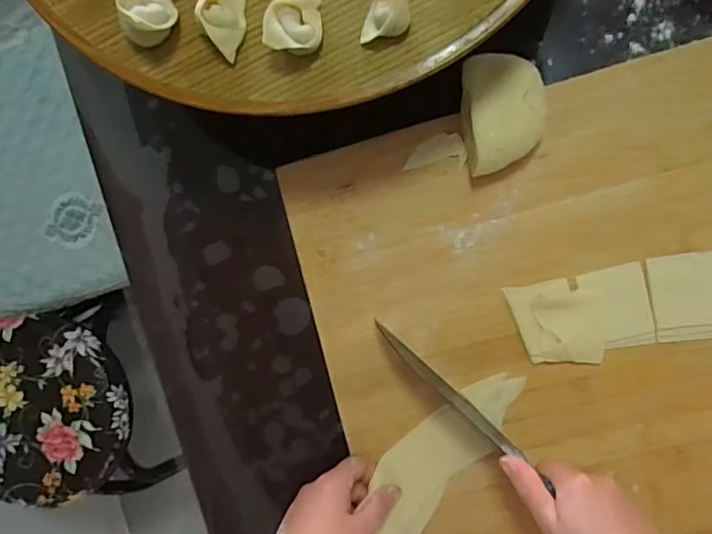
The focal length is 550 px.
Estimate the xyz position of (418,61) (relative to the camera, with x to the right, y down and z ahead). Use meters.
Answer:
(0.042, -0.135, 0.371)

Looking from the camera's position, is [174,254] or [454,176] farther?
[174,254]

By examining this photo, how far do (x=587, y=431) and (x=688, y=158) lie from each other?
0.235m

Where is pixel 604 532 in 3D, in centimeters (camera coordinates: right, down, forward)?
(16.6, 17.7, 34.8)

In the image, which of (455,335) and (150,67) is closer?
(150,67)

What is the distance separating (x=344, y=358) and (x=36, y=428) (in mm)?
631

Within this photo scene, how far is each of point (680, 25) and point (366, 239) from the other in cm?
32.0

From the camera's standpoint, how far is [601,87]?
0.450m

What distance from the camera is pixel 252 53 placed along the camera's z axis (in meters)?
0.388

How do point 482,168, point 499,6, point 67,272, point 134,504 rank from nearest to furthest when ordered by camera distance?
1. point 499,6
2. point 482,168
3. point 67,272
4. point 134,504

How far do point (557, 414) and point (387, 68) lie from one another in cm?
30.5

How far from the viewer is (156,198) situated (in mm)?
528

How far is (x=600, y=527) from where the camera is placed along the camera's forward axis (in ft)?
1.151

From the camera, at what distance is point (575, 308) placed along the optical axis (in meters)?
0.443

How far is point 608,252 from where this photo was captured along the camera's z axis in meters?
0.442

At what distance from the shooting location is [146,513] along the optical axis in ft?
4.623

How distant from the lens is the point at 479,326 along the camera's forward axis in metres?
0.461

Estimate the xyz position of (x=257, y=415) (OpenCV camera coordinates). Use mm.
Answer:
(-91, 140, 511)

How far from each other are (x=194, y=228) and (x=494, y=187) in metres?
0.275

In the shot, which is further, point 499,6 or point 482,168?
point 482,168

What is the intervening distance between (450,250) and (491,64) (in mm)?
149

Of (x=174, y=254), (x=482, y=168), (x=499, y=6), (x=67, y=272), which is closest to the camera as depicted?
(x=499, y=6)

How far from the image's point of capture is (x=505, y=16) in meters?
0.364
